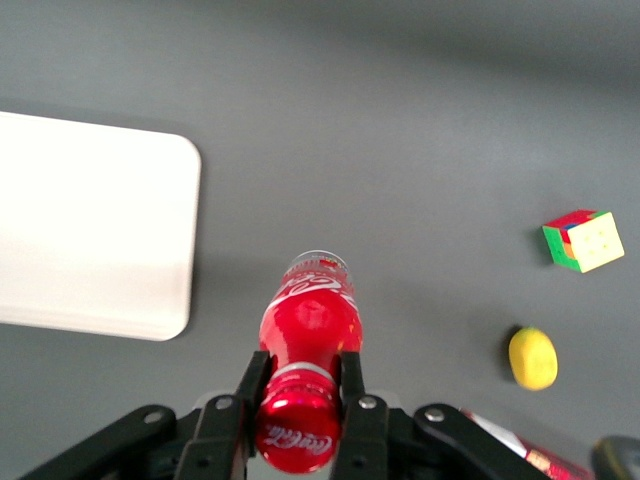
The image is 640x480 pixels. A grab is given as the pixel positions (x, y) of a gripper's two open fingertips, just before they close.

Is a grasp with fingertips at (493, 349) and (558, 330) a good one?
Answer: Yes

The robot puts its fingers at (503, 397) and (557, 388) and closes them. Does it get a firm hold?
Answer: No

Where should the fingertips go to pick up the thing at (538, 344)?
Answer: [[500, 368], [558, 347]]

